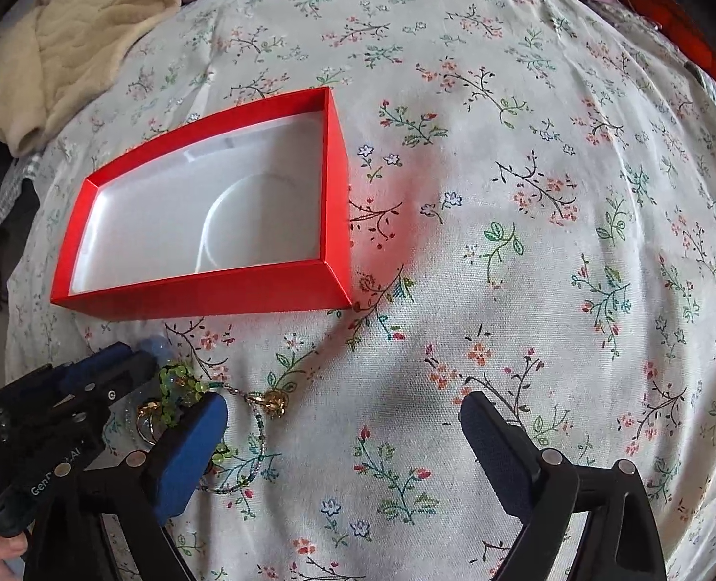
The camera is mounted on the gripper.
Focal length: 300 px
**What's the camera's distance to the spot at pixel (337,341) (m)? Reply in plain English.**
The spot at pixel (337,341) sits 0.140 metres from the camera.

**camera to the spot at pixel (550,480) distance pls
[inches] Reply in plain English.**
The spot at pixel (550,480) appears at a camera distance of 2.1 inches.

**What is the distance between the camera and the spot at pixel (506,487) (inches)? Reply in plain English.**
The depth of the spot at pixel (506,487) is 2.6 inches.

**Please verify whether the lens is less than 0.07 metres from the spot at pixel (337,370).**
no

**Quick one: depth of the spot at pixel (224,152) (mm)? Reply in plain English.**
The distance between the lens and the spot at pixel (224,152) is 141 millimetres.

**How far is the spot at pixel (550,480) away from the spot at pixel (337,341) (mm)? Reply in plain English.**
Straight-line distance, the spot at pixel (550,480) to the spot at pixel (337,341): 108 millimetres.

